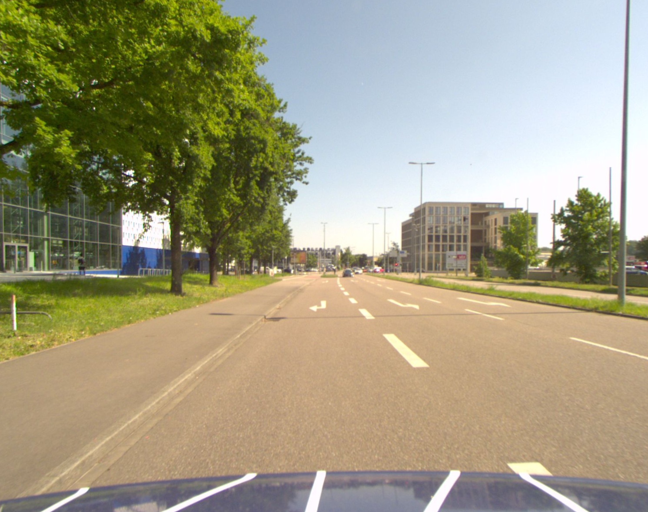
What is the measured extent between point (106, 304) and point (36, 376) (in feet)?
29.4

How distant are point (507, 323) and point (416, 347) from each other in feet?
15.4

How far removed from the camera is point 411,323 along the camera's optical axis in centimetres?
1183

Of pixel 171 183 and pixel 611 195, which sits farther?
pixel 611 195

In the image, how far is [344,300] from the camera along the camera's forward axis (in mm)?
20840

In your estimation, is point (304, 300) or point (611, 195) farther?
point (611, 195)

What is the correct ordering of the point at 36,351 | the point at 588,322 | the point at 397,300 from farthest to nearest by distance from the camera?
the point at 397,300, the point at 588,322, the point at 36,351

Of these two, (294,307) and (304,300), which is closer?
(294,307)

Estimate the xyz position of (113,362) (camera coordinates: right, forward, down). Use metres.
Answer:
(-3.63, 6.72, 1.85)

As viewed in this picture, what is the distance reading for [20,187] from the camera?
25.7 ft

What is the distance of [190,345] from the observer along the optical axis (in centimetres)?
824

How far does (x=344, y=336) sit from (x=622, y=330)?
693 cm

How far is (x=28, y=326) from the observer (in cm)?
913

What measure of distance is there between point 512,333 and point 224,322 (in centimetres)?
787

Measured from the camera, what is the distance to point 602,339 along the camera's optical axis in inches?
338

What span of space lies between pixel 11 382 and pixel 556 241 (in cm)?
4867

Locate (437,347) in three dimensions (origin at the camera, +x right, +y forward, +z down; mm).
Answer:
(2346, 8140, 1906)

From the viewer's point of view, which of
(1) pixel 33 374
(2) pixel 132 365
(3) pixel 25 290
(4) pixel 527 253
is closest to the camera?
(1) pixel 33 374

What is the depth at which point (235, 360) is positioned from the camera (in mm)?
7485

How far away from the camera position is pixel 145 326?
10700 millimetres

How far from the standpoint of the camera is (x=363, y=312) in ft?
48.8

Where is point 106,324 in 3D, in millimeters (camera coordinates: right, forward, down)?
(-5659, 10164, 1780)

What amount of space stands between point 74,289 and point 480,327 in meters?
16.4
